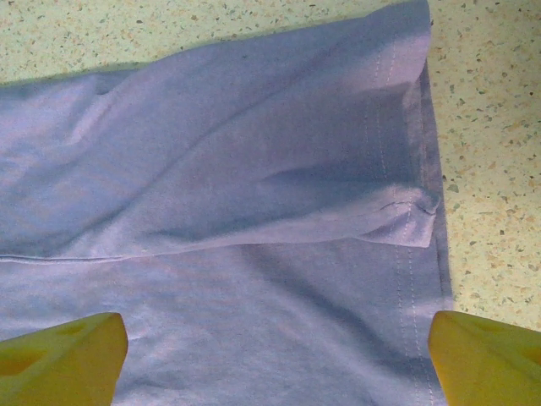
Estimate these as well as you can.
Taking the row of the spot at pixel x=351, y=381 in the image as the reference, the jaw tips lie above it.
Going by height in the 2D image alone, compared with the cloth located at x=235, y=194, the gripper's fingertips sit lower.
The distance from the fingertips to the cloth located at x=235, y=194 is 12 cm.
